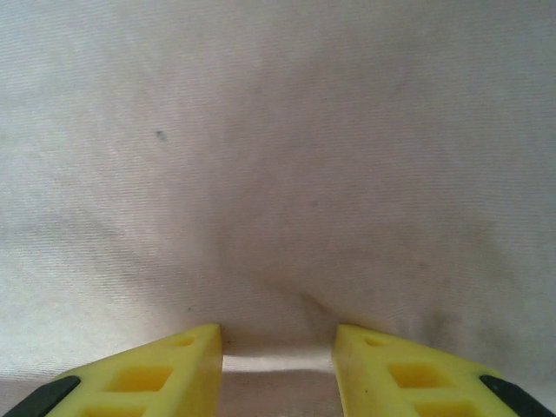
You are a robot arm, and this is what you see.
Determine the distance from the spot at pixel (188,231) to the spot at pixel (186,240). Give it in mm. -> 3
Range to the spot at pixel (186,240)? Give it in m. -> 0.097
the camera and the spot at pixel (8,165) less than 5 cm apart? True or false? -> false
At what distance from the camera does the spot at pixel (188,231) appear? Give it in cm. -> 9.6
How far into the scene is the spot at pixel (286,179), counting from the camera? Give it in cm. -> 8.8
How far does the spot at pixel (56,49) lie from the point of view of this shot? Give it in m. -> 0.092
